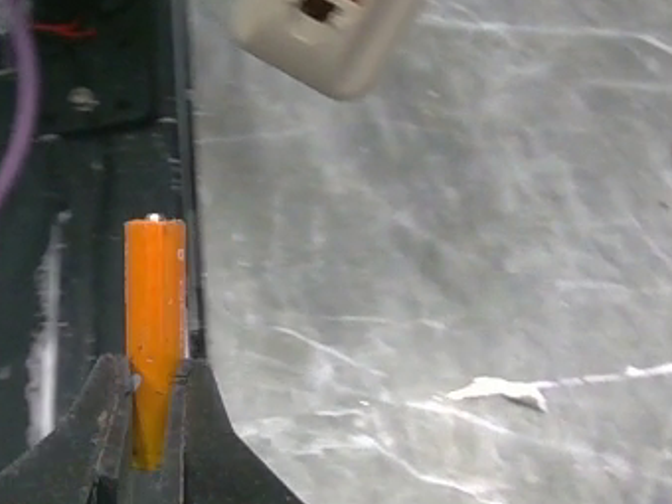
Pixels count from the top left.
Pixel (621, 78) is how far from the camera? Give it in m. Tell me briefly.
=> Pixel (621, 78) lies at roughly 0.425 m from the camera.
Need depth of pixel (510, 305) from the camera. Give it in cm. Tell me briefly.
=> Pixel (510, 305) sits 37.8 cm from the camera.
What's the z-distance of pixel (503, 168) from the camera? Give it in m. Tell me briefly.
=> Seen from the camera, pixel (503, 168) lies at a depth of 0.408 m.
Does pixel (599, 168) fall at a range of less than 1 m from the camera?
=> Yes
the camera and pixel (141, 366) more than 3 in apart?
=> Yes
